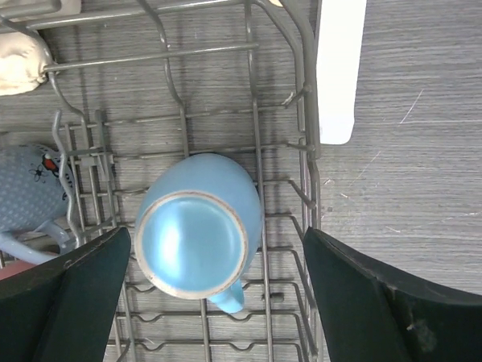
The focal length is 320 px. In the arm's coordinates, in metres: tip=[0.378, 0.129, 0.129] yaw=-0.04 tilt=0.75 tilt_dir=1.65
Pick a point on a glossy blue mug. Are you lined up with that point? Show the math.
Glossy blue mug: at (192, 234)
Where the gripper would land, going straight down: (216, 232)
Gap right in the image ≈ -0.012 m
Gap up in the image ≈ 0.000 m
Image right, in the arm's axes = (cos(yaw), sin(yaw)) = (cos(-0.04), sin(-0.04)) = (0.999, -0.040)
Image up, in the arm's axes = (-sin(yaw), cos(yaw)) = (0.040, 0.999)
Move = gap right * image right + gap up * image up = -0.012 * (0.999, -0.040) + 0.000 * (0.040, 0.999) = (-0.012, 0.000) m
Target = tip + move = (0.378, 0.129) + (-0.012, 0.000) = (0.366, 0.129) m
Distance to move = sqrt((-0.012)^2 + 0.000^2) = 0.012 m
Lined up (within 0.02 m)? 0.012 < 0.02, so yes
